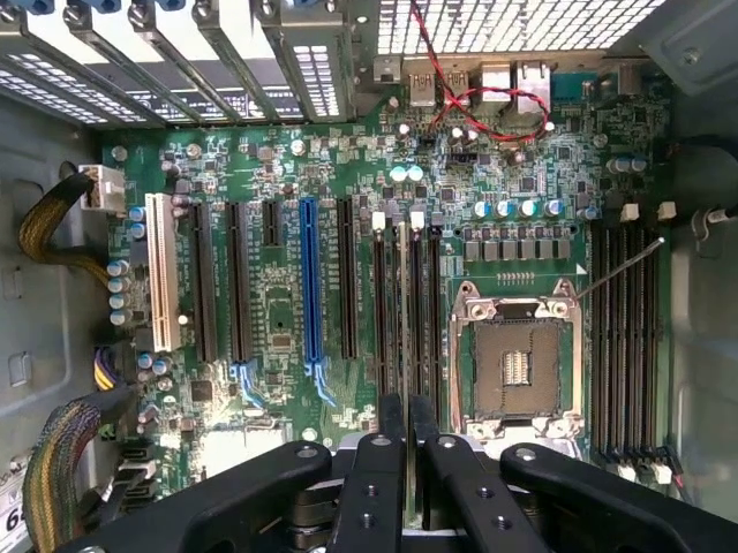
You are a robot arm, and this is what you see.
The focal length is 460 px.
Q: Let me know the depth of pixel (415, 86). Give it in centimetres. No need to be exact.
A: 24 cm
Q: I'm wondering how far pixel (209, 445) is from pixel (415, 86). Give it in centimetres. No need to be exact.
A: 23 cm
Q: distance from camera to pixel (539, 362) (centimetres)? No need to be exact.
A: 26 cm
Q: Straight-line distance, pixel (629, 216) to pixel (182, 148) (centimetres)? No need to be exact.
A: 25 cm
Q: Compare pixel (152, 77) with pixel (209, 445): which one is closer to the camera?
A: Pixel (152, 77)
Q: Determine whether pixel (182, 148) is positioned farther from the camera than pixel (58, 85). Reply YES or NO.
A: YES
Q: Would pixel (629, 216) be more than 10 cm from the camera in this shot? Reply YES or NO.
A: YES
